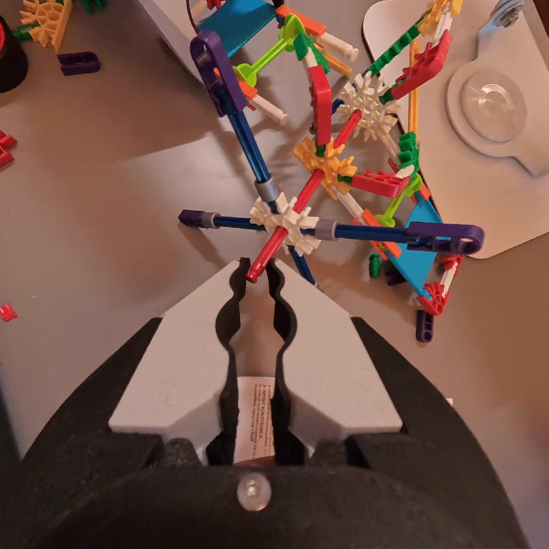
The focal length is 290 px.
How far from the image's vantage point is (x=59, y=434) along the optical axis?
0.057 metres

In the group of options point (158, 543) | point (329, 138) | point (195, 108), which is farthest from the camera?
point (195, 108)

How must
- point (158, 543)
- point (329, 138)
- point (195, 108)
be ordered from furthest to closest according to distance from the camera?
1. point (195, 108)
2. point (329, 138)
3. point (158, 543)

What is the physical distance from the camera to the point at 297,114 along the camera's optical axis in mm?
227

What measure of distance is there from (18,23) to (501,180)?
370 mm

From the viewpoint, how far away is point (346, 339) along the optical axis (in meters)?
0.087

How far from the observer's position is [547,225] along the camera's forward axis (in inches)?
10.38

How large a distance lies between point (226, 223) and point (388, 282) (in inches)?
5.06

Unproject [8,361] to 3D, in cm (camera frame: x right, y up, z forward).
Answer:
(-15.2, -4.9, 15.5)

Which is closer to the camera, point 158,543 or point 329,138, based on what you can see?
point 158,543

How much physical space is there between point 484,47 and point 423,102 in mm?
84

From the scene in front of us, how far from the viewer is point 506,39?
0.283 metres

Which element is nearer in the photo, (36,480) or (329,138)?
(36,480)

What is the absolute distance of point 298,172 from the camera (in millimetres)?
220

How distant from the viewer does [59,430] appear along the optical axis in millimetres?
58

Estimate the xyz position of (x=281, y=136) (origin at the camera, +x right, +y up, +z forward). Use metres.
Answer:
(0.004, 0.101, 0.221)

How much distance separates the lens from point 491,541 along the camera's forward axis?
47 mm

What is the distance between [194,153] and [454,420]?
0.204m

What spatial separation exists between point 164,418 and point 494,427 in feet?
0.862

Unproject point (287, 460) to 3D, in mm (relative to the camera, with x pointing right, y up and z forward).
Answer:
(7, -112, 170)

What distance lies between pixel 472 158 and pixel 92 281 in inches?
11.91

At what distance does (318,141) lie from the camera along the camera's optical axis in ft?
0.487
